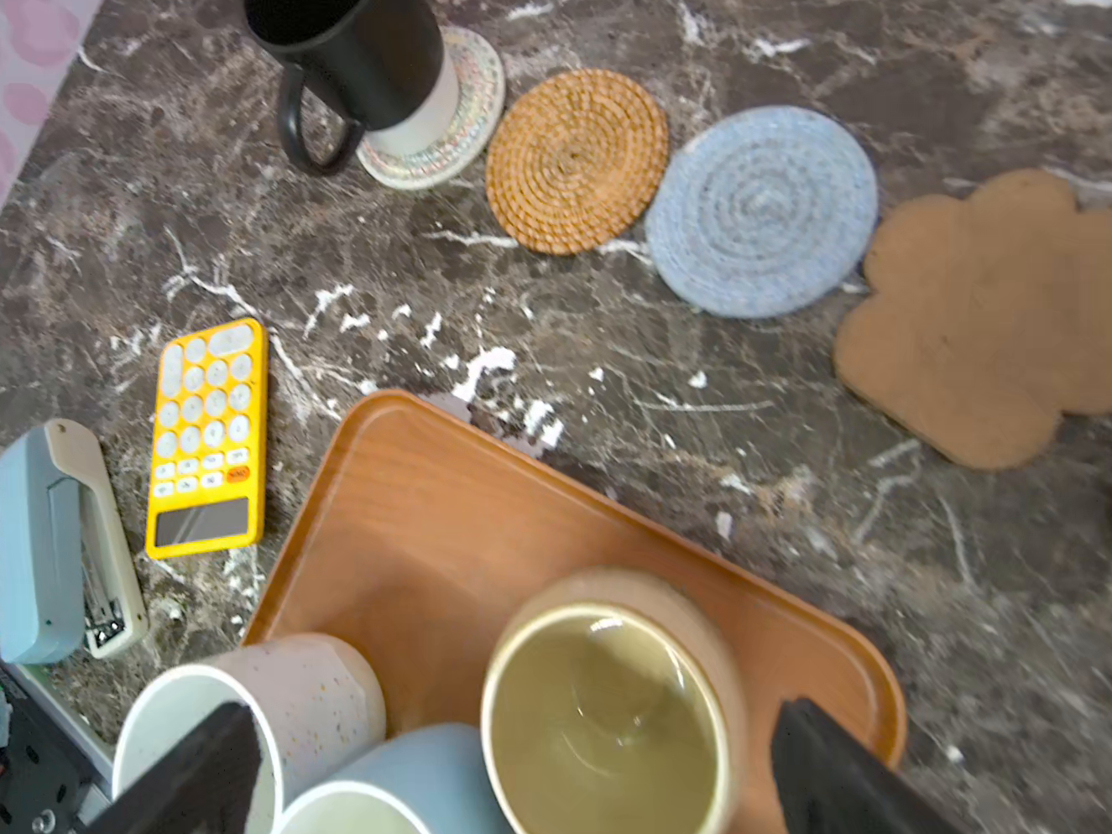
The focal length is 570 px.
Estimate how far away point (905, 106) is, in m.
0.281
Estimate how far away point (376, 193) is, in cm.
37.2
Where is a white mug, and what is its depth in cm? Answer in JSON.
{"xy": [305, 684], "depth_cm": 25.5}
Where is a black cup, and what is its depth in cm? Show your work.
Position in the image: (350, 54)
Edges: (267, 51), (429, 4)
Size in the image = sqrt((429 - 267)^2 + (51 - 4)^2) = 169 px
True size ≈ 8.3 cm
Depth = focal length * true size / size in the image = 570 * 8.3 / 169 = 28.0 cm
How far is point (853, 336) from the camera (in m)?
0.266
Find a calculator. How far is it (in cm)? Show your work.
Position in the image: (205, 505)
Edges: (204, 551), (209, 329)
Size in the image = sqrt((209 - 204)^2 + (551 - 329)^2) = 222 px
True size ≈ 13.9 cm
Depth = focal length * true size / size in the image = 570 * 13.9 / 222 = 35.7 cm
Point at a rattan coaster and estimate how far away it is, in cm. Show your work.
Position in the image: (579, 142)
Edges: (506, 230), (645, 90)
Size in the image = sqrt((645 - 506)^2 + (230 - 90)^2) = 197 px
True size ≈ 10.7 cm
Depth = focal length * true size / size in the image = 570 * 10.7 / 197 = 31.0 cm
